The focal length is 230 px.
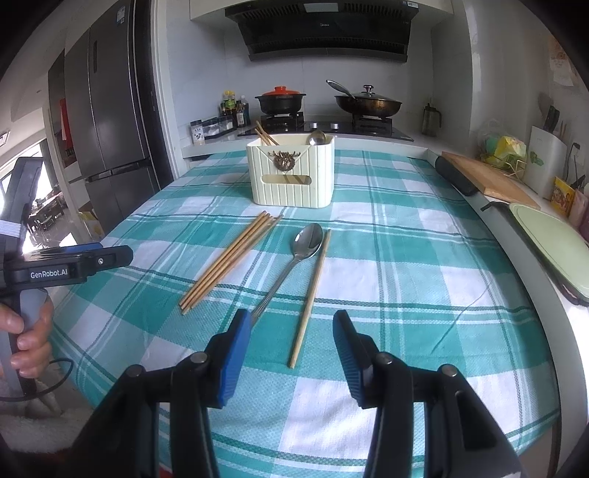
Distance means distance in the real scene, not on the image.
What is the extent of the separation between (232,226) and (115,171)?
114.5 centimetres

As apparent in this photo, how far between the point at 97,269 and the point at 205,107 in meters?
1.197

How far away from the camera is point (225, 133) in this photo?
3.348 feet

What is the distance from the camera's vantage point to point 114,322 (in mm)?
235

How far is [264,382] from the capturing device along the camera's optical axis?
0.606 feet

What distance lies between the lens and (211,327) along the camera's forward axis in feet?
0.772

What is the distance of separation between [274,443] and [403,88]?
1.524m

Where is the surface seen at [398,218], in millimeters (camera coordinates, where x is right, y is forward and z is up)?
(204, 390, 67)

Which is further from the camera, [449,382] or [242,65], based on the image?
[242,65]

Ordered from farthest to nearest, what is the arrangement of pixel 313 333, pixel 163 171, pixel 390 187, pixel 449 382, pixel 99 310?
1. pixel 163 171
2. pixel 390 187
3. pixel 99 310
4. pixel 313 333
5. pixel 449 382

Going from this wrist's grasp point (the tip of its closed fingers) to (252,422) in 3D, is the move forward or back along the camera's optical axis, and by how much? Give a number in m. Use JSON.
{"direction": "forward", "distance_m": 0.024}

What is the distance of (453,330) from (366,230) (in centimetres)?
21.6

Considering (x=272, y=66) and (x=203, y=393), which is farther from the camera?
(x=272, y=66)

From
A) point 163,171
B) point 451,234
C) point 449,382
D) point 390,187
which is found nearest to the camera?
point 449,382

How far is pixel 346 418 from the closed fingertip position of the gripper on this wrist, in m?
0.115

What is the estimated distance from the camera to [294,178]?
402 millimetres

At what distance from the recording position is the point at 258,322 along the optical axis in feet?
0.790

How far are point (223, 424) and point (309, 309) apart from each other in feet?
0.500

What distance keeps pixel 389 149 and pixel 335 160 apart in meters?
0.233

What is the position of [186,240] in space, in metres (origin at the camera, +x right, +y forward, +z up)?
(-0.188, 0.378, 0.025)

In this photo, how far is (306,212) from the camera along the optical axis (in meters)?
0.425

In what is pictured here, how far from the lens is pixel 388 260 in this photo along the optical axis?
1.002 ft

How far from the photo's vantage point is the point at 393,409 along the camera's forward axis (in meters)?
0.050

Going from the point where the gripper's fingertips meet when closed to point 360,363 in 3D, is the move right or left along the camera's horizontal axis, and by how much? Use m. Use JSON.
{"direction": "right", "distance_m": 0.025}

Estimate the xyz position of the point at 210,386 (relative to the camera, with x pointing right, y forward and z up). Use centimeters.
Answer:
(-2.8, 6.7, -4.7)

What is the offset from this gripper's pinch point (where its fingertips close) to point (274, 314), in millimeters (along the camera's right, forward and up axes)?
(-19, 119, -31)

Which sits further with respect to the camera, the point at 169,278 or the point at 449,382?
the point at 169,278
